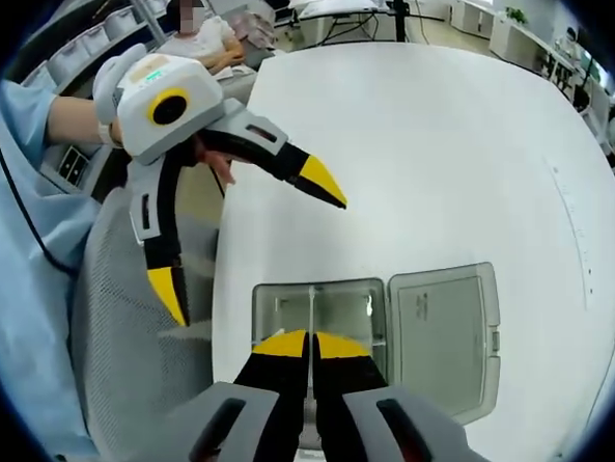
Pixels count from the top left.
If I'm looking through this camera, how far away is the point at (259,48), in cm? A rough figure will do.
86cm
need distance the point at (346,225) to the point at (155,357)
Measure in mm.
299mm
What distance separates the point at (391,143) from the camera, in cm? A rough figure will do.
27cm
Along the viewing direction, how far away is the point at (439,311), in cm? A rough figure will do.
16cm
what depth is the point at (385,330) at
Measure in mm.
153mm
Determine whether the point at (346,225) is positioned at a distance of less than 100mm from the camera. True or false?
false
